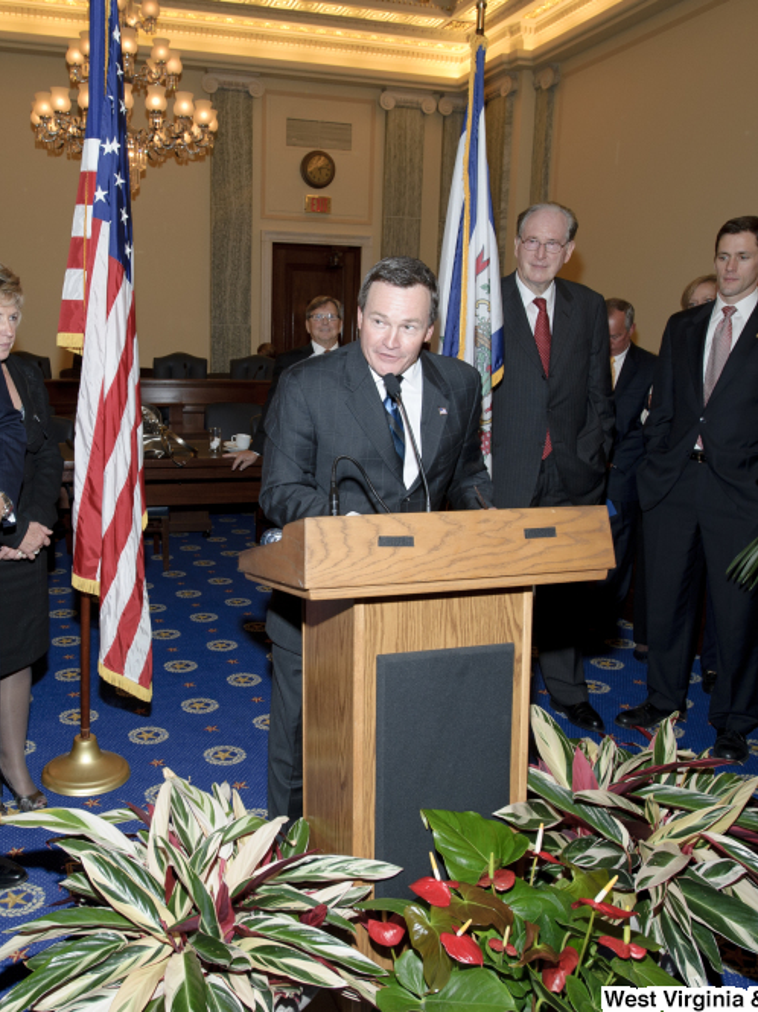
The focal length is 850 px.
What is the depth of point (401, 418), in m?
1.815
